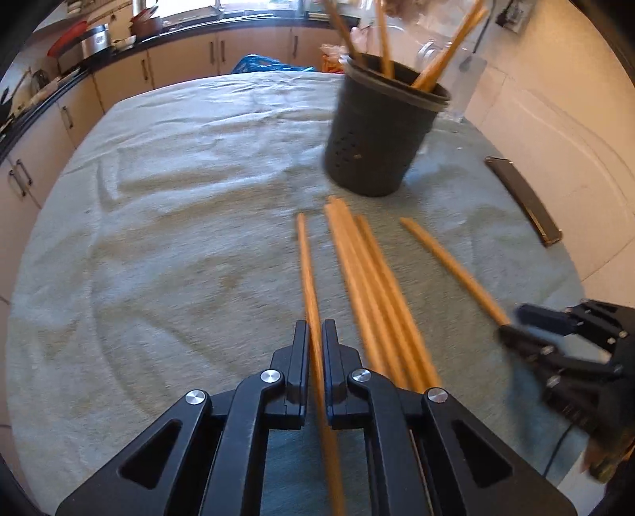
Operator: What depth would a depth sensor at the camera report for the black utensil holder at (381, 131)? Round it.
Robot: 0.14m
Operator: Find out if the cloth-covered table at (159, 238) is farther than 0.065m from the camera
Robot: Yep
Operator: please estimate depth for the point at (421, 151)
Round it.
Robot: 0.25m
